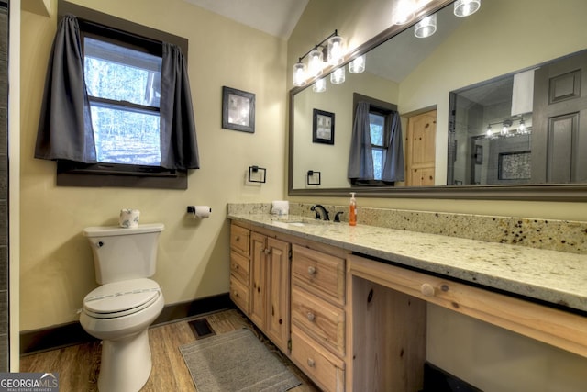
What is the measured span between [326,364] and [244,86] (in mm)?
2172

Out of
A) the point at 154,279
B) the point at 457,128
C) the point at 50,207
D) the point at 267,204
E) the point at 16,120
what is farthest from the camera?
the point at 267,204

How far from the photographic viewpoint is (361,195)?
5.76 feet

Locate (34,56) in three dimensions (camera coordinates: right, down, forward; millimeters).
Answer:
(-1609, -866, 1567)

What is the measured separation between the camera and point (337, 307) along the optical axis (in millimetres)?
1107

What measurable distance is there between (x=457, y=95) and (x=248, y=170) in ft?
5.40

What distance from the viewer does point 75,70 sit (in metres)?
1.60

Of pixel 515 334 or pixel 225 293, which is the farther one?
pixel 225 293

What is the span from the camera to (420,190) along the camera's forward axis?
54.8 inches

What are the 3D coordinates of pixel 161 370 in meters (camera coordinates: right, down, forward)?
(-0.76, 1.00, 1.45)

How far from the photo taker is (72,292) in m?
1.69

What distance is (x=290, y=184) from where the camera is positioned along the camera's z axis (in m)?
2.44

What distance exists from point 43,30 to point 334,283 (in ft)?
7.56

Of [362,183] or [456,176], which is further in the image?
[362,183]

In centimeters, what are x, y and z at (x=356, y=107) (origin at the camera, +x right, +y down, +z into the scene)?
(46, -64, 183)

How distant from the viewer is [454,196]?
4.08 feet

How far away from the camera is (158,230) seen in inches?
69.1

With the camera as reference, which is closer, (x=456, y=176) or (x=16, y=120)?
(x=16, y=120)

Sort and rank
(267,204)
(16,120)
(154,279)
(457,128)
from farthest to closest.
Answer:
(267,204) → (154,279) → (457,128) → (16,120)

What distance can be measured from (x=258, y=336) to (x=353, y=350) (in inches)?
38.9

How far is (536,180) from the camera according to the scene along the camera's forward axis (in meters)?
1.00

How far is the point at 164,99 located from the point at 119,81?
324 mm

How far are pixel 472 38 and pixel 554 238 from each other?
3.05 ft
